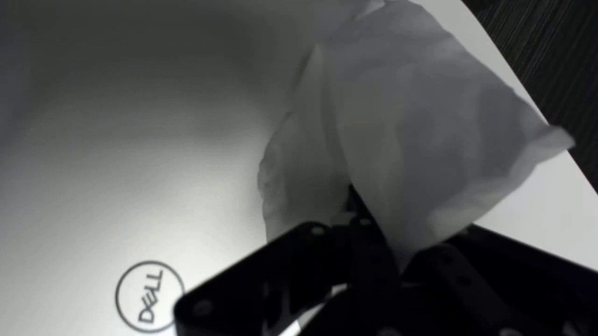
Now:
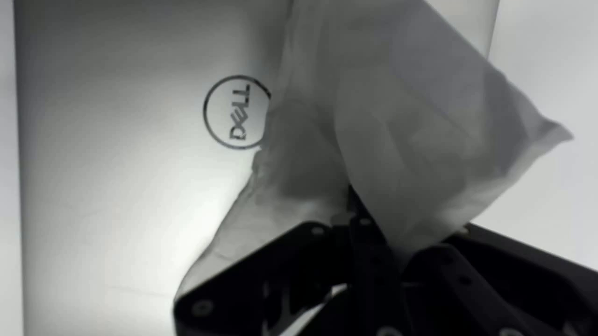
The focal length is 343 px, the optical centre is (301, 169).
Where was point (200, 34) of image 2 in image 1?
[130, 209]
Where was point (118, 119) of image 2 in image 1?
[39, 280]
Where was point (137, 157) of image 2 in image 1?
[51, 318]
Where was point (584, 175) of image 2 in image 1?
out of view
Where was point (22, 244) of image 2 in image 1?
out of view
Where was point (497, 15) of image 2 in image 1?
hidden
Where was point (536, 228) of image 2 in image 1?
out of view
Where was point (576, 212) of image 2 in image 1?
out of view
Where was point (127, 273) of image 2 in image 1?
out of view
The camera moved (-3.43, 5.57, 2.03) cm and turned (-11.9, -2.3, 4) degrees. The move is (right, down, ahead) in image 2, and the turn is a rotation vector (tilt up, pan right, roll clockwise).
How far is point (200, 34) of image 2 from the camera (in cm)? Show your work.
Same point in image 1: (130, 209)
Lens distortion: small
Without the rotation = (130, 209) rotated by (11.9, 2.3, -4) degrees = (148, 149)
Disparity in y = 149 - 34 = 115 px
Pixels from centre = 149 - 169 = -20 px
Depth = (focal length · move down - pixels from centre · move ahead) / disparity = (343 · 5.57 - (-20) · 2.03) / 115 = (1910.51 - (-40.6)) / 115 = 1951.11 / 115 = 17.0 cm
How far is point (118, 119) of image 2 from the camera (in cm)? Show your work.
Same point in image 1: (39, 280)
Lens distortion: small
Without the rotation = (39, 280) rotated by (11.9, 2.3, -4) degrees = (77, 219)
Disparity in y = 219 - 119 = 100 px
Pixels from centre = 219 - 169 = 50 px
Depth = (focal length · move down - pixels from centre · move ahead) / disparity = (343 · 5.57 - 50 · 2.03) / 100 = (1910.51 - 101.5) / 100 = 1809.01 / 100 = 18.1 cm
